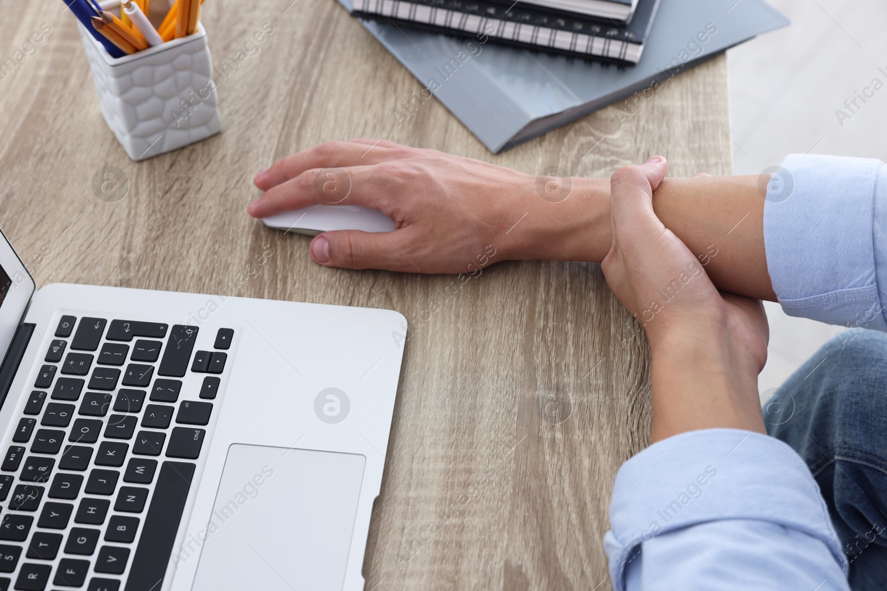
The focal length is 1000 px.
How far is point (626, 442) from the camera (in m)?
0.546
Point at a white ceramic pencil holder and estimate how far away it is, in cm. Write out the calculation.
Pixel: (156, 94)
Edge pixels: (92, 75), (218, 112)
Size in the image = sqrt((218 - 92)^2 + (112 - 75)^2) = 131 px
Physical size ≈ 8.1 cm
Depth = focal length * physical size / size in the image = 1000 * 8.1 / 131 = 61.8 cm
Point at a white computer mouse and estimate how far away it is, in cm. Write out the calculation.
Pixel: (330, 220)
Edge pixels: (261, 220), (390, 220)
Size in the image = 390 - 261 = 129 px
Physical size ≈ 7.9 cm
Depth = focal length * physical size / size in the image = 1000 * 7.9 / 129 = 61.2 cm
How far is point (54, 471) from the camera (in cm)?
50.5
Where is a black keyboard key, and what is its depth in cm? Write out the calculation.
Pixel: (135, 329)
Edge pixels: (108, 329), (166, 329)
Size in the image = 166 - 108 = 58 px
Physical size ≈ 3.2 cm
Depth = focal length * physical size / size in the image = 1000 * 3.2 / 58 = 55.2 cm
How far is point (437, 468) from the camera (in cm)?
53.2
